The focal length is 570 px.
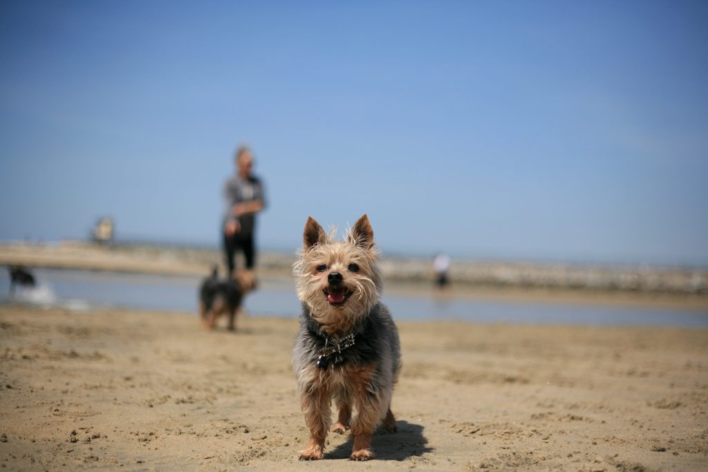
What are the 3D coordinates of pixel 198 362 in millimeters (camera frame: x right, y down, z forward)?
(-2145, 1741, 7863)

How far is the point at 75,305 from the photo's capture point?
1295 centimetres

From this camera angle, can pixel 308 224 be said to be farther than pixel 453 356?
No

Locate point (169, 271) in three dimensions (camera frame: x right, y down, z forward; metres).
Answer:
(-9.41, 1.79, 29.06)

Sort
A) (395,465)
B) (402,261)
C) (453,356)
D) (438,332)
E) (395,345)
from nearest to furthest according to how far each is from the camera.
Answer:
(395,465), (395,345), (453,356), (438,332), (402,261)

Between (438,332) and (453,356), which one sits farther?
(438,332)

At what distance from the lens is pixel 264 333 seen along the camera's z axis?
11.3 m

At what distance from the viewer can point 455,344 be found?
11.1 meters

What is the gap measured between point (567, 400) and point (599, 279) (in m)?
35.7

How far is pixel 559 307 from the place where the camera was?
2275cm

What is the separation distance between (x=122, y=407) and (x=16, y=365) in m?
1.72

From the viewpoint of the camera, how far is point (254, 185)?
10.9 m

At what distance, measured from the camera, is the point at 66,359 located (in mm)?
6926

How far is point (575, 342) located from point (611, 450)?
7.99m

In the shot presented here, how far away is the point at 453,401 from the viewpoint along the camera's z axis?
6.53 metres

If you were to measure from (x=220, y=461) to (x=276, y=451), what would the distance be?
496mm

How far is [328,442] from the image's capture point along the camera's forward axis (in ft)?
16.0

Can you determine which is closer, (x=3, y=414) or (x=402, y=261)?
(x=3, y=414)

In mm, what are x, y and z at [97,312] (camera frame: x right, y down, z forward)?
(-5396, 1602, 12039)

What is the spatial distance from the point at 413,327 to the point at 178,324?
5.44 metres

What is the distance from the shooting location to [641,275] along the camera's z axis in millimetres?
43312

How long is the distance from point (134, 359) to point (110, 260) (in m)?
26.0

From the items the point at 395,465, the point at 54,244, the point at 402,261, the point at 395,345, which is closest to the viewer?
the point at 395,465
